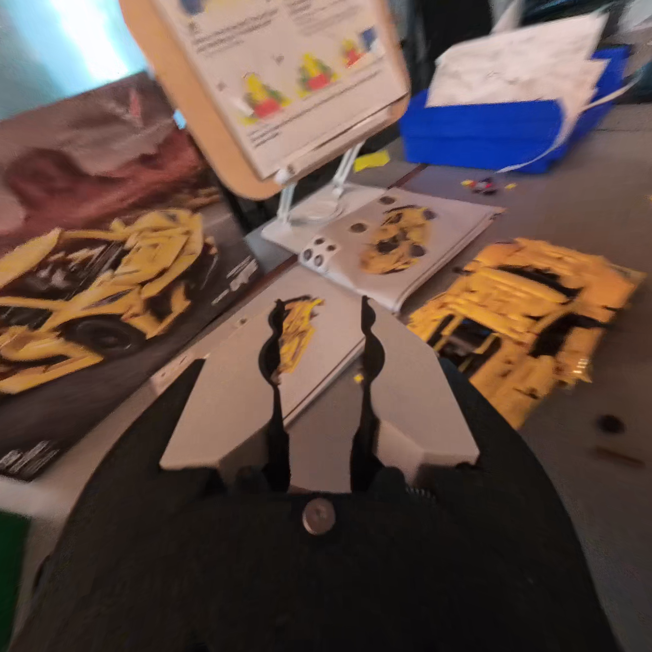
distance from camera to the car at pixel (522, 317)?
(A) 0.210 m
(B) 0.877 m
(C) 0.430 m
(A)

Could you estimate how much farther the surface at (648, 82) is from the camera than the box at pixel (88, 282)?
(A) 0.142 m
(B) 0.260 m
(B)

Which is closest to the camera between the open manual at pixel (405, 254) and the blue bin at pixel (494, 137)?
(A) the open manual
(B) the blue bin
(A)

Tell me the distance between the camera and the surface at (261, 261).
(A) 0.915 m
(B) 0.483 m
(B)

Report the depth value at the surface at (557, 168).
(A) 2.419 m
(B) 0.775 m
(C) 0.439 m
(D) 1.370 m
(C)

Estimate depth: the surface at (169, 228).
(A) 0.328 m
(B) 0.649 m
(A)

For this image, determine the depth of the surface at (545, 595).
(A) 0.076 m
(B) 0.022 m
(C) 0.041 m
(C)

